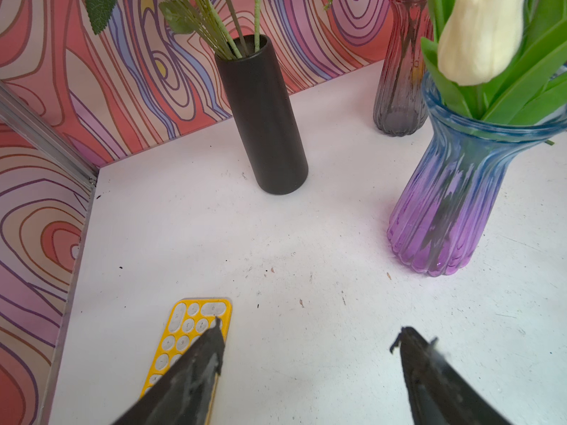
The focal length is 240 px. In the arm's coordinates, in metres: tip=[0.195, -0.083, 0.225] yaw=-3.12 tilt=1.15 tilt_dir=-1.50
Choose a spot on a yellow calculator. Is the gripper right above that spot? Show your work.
Yellow calculator: pixel (193, 314)
Where the gripper would land: (331, 387)
Offset right in the picture ~ -0.181 m
Offset up in the picture ~ 0.078 m
Picture right, in the arm's axes = (cos(yaw), sin(yaw)) = (cos(-3.12), sin(-3.12)) = (-1.000, -0.022)
Picture up, in the arm's axes = (-sin(yaw), cos(yaw)) = (0.022, -1.000)
Move = offset right * picture right + offset up * picture up = -0.181 * (-1.000, -0.022) + 0.078 * (0.022, -1.000) = (0.183, -0.074) m
Target = tip + move = (0.195, -0.083) + (0.183, -0.074) = (0.378, -0.157) m
Length of the move = sqrt(0.183**2 + (-0.074)**2) = 0.197 m
Lined up (within 0.02 m)? 0.197 >= 0.02, so no
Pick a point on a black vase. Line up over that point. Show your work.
Black vase: pixel (250, 75)
Where the gripper would land: (331, 387)
Offset right in the picture ~ -0.067 m
Offset up in the picture ~ 0.268 m
Picture right, in the arm's axes = (cos(yaw), sin(yaw)) = (cos(-3.12), sin(-3.12)) = (-1.000, -0.022)
Picture up, in the arm's axes = (-sin(yaw), cos(yaw)) = (0.022, -1.000)
Move = offset right * picture right + offset up * picture up = -0.067 * (-1.000, -0.022) + 0.268 * (0.022, -1.000) = (0.073, -0.267) m
Target = tip + move = (0.195, -0.083) + (0.073, -0.267) = (0.268, -0.350) m
Length of the move = sqrt(0.073**2 + (-0.267)**2) = 0.277 m
Lined up already (within 0.02 m)? 0.277 >= 0.02, so no
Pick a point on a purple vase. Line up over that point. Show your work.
Purple vase: pixel (438, 218)
Where the gripper would land: (331, 387)
Offset right in the picture ~ 0.120 m
Offset up in the picture ~ 0.119 m
Picture right, in the arm's axes = (cos(yaw), sin(yaw)) = (cos(-3.12), sin(-3.12)) = (-1.000, -0.022)
Picture up, in the arm's axes = (-sin(yaw), cos(yaw)) = (0.022, -1.000)
Move = offset right * picture right + offset up * picture up = 0.120 * (-1.000, -0.022) + 0.119 * (0.022, -1.000) = (-0.117, -0.122) m
Target = tip + move = (0.195, -0.083) + (-0.117, -0.122) = (0.078, -0.205) m
Length of the move = sqrt((-0.117)**2 + (-0.122)**2) = 0.169 m
Lined up already (within 0.02 m)? 0.169 >= 0.02, so no
